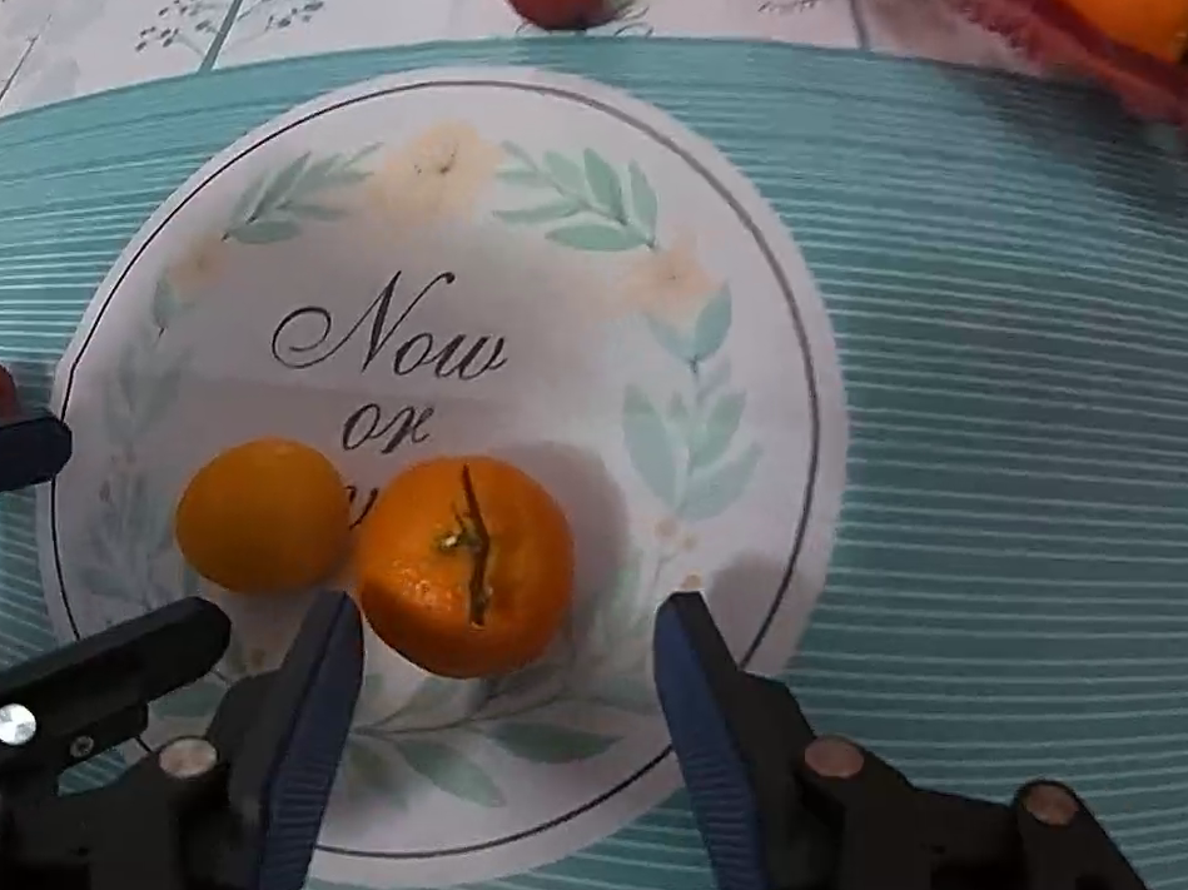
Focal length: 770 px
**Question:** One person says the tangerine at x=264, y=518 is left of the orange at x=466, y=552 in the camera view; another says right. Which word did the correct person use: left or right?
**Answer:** Left

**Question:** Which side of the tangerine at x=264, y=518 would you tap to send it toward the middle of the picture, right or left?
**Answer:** Left

